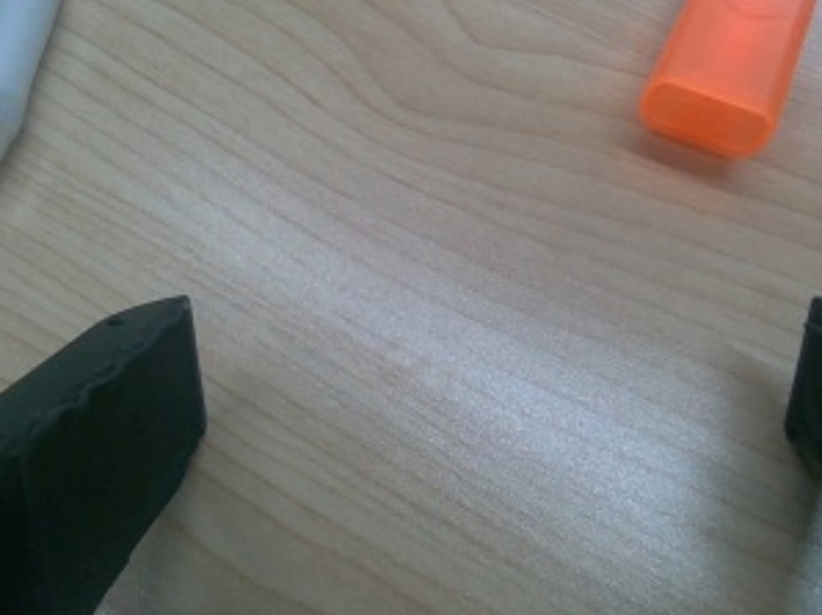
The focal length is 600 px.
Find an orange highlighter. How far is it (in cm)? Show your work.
Location: (735, 48)
Opposite edges: (674, 22), (794, 62)
Size in pixels = √((794 − 674)² + (62 − 22)²) = 126 px
Actual size ≈ 2.3 cm
Distance from the camera = focal length × actual size ÷ size in pixels = 600 × 2.3 ÷ 126 = 11.0 cm
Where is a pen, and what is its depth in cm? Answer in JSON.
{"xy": [4, 48], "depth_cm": 12.3}
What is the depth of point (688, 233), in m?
0.11
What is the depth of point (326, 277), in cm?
10.9
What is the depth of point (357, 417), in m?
0.10
